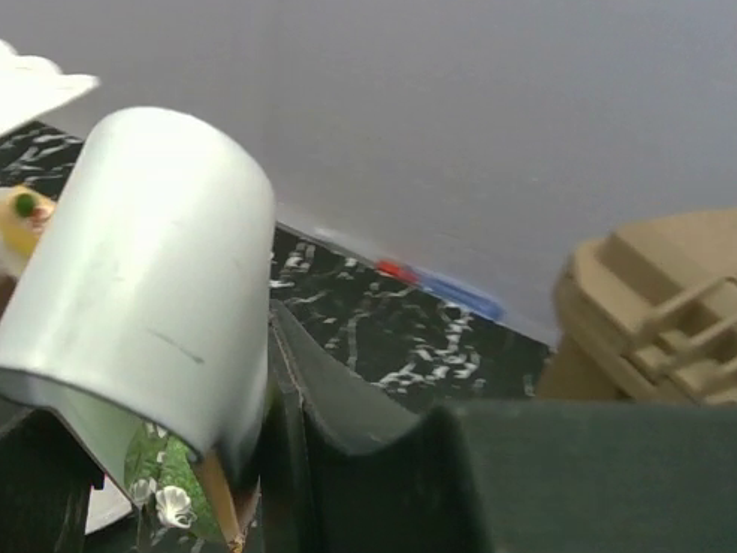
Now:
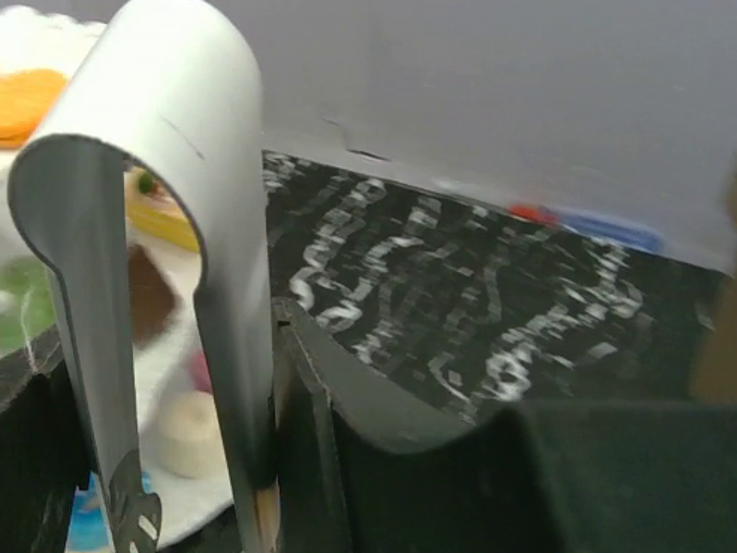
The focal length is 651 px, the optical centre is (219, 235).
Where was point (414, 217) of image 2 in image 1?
[291, 262]
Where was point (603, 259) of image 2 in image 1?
[452, 322]
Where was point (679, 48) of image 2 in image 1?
[535, 143]
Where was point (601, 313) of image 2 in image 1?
[443, 372]
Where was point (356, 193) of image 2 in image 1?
hidden
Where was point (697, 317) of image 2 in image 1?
[523, 386]
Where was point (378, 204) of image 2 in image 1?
hidden
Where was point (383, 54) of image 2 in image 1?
[280, 100]
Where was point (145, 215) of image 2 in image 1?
[22, 239]
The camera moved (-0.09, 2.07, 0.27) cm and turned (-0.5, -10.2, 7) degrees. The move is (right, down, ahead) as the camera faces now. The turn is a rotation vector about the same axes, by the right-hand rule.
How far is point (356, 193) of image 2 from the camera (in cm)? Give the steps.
Match in image 1: hidden, so can't triangulate
Depth by eye ~ 64.5 cm
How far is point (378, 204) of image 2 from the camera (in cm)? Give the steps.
Match in image 1: hidden, so can't triangulate
Depth by eye ~ 62.6 cm
